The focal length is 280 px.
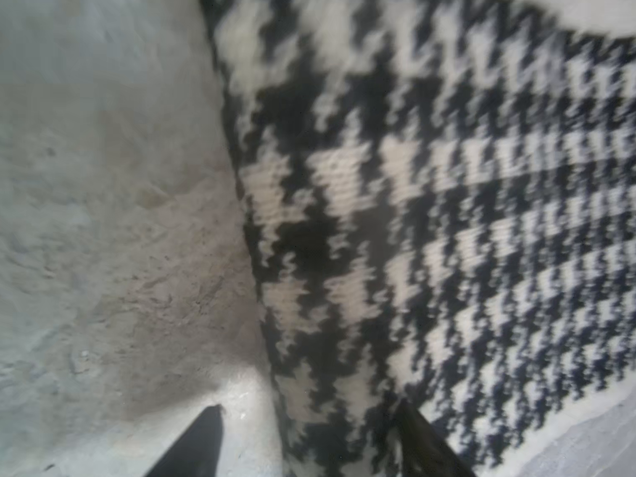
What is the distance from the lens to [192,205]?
0.091m

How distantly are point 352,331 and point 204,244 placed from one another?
5.5 centimetres

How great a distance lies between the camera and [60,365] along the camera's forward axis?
84mm

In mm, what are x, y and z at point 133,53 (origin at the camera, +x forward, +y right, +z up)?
(81, -52, 49)

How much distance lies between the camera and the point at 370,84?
70 millimetres

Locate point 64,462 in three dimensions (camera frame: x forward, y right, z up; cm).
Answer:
(8.7, -8.3, -6.9)

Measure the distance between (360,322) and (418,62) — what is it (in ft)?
0.224

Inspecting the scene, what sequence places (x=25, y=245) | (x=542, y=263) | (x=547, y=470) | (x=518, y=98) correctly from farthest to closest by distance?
1. (x=547, y=470)
2. (x=542, y=263)
3. (x=518, y=98)
4. (x=25, y=245)

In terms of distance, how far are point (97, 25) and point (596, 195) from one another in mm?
212

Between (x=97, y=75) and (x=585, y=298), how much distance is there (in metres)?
0.235

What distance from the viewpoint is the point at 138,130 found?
8.4 centimetres

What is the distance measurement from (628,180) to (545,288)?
3.09 inches

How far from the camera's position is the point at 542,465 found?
192 millimetres

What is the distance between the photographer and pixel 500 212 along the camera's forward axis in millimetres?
110

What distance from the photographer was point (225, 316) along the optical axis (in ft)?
0.328

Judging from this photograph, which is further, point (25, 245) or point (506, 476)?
point (506, 476)

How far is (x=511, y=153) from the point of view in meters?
0.106

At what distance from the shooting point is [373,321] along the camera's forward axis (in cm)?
8.4

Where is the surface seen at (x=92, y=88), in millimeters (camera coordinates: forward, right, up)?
(79, -63, 39)

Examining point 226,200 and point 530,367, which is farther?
point 530,367

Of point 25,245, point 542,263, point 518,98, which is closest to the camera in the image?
point 25,245

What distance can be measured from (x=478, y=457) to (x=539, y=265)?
8.7 centimetres

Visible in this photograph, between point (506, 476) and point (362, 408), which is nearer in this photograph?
point (362, 408)
